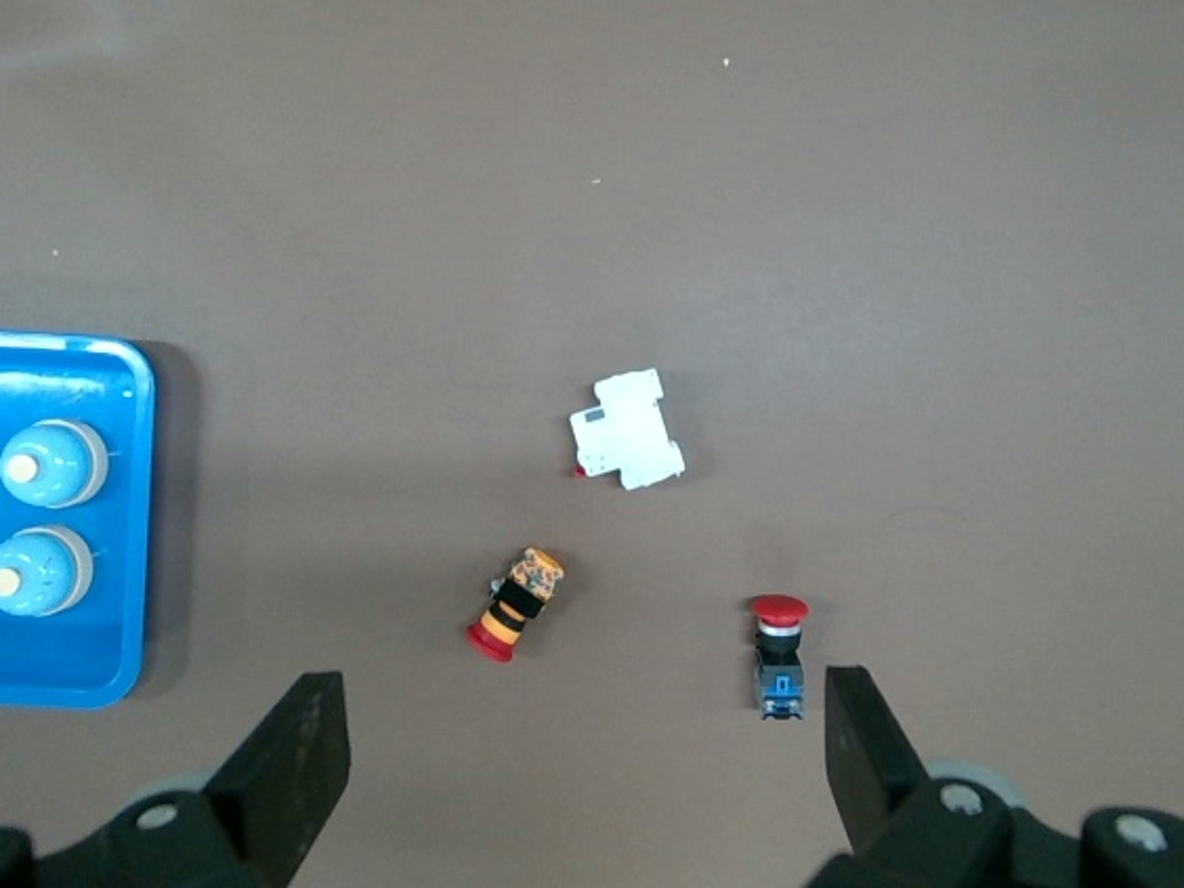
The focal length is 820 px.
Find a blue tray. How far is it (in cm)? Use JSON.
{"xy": [76, 656], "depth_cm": 59.7}
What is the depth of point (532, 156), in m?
0.59
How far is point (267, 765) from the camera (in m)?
0.12
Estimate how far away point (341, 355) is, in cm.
59.4
